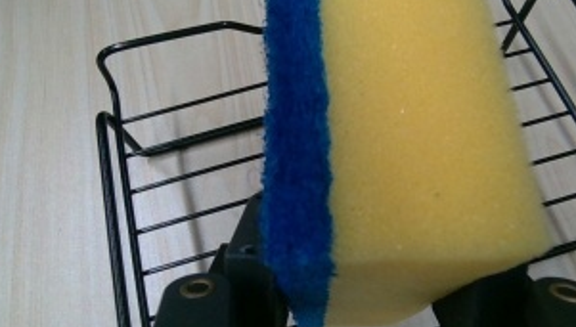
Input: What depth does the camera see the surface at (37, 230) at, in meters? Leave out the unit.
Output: 0.214
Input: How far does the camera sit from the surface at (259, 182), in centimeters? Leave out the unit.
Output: 21.2
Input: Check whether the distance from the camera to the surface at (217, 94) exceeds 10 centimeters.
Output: yep
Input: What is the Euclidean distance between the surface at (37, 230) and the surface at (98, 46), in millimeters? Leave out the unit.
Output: 114
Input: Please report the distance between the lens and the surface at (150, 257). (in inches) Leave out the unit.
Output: 7.9
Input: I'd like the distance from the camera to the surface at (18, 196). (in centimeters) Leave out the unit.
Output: 22.3
